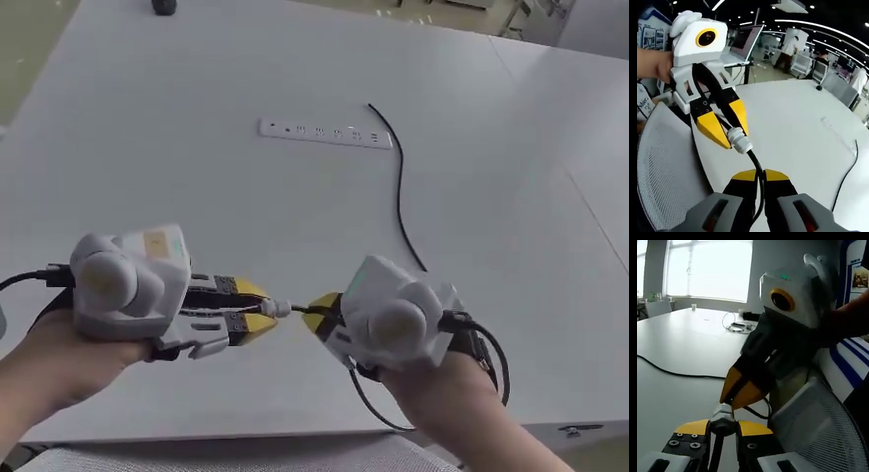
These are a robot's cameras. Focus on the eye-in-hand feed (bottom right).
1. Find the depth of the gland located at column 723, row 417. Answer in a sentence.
The depth is 4.2 inches.
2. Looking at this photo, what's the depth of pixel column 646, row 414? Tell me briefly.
Roughly 10.1 inches from the viewpoint.
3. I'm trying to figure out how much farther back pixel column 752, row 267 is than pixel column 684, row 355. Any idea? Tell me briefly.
Approximately 59.3 inches.
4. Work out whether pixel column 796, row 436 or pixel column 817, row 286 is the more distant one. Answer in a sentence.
The more distant is pixel column 796, row 436.
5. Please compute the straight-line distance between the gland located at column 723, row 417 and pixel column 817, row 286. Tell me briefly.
Just about 5.5 inches.
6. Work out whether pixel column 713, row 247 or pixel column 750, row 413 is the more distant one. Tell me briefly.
Pixel column 713, row 247, I'd say.
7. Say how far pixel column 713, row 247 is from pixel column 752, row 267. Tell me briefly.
About 34.0 inches.
